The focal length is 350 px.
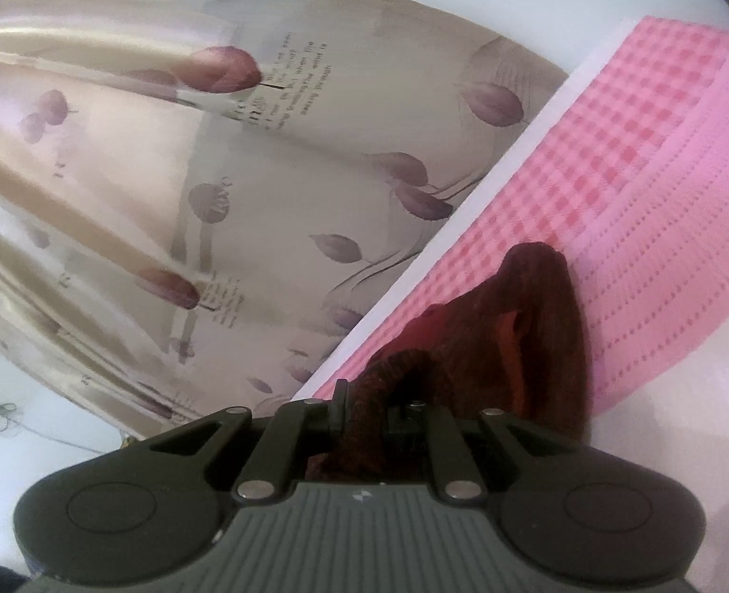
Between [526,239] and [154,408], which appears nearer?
[526,239]

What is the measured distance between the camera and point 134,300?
0.711 metres

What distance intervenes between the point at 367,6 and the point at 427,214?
11.81 inches

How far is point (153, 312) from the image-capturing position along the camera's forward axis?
2.379 feet

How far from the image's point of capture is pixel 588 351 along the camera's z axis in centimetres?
18.4

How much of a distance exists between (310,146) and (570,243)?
0.334 meters

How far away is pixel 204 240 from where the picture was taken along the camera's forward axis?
1.883 ft

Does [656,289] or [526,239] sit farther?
[526,239]

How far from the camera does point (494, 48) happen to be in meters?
0.326

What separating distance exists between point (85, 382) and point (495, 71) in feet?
5.149

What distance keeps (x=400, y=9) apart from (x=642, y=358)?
1.364 feet

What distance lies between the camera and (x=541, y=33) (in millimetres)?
296

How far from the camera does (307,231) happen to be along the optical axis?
0.544 m

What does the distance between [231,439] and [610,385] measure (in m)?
0.193

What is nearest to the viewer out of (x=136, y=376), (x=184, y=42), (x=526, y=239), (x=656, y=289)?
(x=656, y=289)

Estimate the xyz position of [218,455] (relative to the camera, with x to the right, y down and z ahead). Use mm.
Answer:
(-30, 33, 64)

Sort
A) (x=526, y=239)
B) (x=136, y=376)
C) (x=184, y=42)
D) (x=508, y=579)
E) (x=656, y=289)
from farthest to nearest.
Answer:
(x=136, y=376) > (x=184, y=42) > (x=526, y=239) > (x=656, y=289) > (x=508, y=579)

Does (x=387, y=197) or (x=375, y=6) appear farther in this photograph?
(x=387, y=197)

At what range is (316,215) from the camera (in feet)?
1.720

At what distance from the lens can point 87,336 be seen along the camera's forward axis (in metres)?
0.753

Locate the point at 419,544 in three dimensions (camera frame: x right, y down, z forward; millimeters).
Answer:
(9, 37, 43)

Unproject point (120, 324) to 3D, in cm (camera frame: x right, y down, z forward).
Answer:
(-64.1, 7.0, 76.4)

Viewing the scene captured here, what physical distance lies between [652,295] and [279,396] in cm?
86.3
